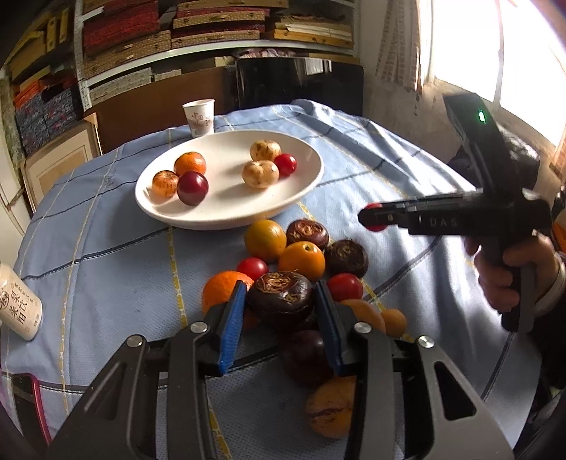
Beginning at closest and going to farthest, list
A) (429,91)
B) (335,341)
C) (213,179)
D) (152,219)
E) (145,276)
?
(335,341) → (145,276) → (152,219) → (213,179) → (429,91)

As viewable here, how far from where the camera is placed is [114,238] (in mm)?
221

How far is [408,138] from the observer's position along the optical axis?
129.5 centimetres

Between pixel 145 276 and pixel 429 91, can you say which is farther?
pixel 429 91

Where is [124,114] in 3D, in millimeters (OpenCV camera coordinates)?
(-874, -673, 855)

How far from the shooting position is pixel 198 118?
41.2 cm

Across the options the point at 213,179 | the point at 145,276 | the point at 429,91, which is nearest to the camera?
the point at 145,276

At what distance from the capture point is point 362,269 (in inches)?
6.98

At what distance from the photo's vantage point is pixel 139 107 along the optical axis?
2.899 ft

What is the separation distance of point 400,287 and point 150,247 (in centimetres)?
26.2

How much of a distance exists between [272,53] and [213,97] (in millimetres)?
506

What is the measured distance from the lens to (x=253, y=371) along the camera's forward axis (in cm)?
13.3

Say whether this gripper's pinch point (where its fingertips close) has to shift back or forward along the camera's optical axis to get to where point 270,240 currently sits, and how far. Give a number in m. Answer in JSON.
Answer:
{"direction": "forward", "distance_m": 0.053}

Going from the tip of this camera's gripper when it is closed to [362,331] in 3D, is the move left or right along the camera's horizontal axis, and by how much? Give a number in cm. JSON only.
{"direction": "right", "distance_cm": 3.1}

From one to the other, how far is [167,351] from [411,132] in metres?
1.724

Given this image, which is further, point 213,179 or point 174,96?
point 174,96

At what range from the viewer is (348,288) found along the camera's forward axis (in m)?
0.155

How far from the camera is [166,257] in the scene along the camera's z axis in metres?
0.203

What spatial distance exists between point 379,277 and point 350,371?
0.485ft

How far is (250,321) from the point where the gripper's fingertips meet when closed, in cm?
3.2

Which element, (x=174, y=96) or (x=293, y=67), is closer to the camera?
(x=174, y=96)

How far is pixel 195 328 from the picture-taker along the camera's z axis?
0.073 meters

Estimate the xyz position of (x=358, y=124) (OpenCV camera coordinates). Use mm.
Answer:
(208, -289, 500)

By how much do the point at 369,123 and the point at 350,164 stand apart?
0.241 m

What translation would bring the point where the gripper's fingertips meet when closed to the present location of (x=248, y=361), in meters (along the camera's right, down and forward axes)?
(-0.023, 0.058, 0.008)

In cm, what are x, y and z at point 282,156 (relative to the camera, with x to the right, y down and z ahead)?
(0.3, -10.6, 28.6)

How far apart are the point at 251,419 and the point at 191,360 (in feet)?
0.322
